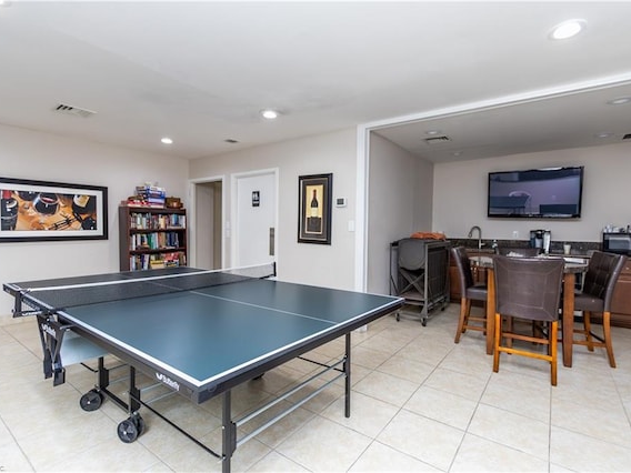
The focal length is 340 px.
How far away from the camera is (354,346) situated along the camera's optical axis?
333 centimetres

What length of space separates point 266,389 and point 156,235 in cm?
369

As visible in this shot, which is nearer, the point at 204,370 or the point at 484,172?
the point at 204,370

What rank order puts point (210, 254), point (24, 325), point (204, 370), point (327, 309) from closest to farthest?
point (204, 370)
point (327, 309)
point (24, 325)
point (210, 254)

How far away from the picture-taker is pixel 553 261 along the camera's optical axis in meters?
2.54

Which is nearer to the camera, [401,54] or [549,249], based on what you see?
[401,54]

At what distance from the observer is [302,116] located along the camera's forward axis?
11.5 feet

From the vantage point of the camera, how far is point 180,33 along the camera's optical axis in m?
2.06

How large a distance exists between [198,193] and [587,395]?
5683 mm

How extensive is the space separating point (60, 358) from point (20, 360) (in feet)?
5.45

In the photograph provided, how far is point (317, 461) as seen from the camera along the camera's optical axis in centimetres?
172

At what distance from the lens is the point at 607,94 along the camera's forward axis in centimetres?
277

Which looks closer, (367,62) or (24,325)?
(367,62)

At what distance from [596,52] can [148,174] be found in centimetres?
547

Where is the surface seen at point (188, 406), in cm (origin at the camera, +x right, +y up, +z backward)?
(-84, -112, -223)

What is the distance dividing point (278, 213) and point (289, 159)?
2.44 feet

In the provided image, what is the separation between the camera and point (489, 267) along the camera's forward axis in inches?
122

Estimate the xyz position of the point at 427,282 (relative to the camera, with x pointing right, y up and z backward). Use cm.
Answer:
(137, -57, -411)

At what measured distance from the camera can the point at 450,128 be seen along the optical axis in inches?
148

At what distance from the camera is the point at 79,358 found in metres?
1.98

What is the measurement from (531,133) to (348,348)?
3.53 metres

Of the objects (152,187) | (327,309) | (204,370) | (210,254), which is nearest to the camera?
(204,370)

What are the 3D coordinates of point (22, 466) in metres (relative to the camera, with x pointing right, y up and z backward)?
(-1.44, -1.14, -1.68)
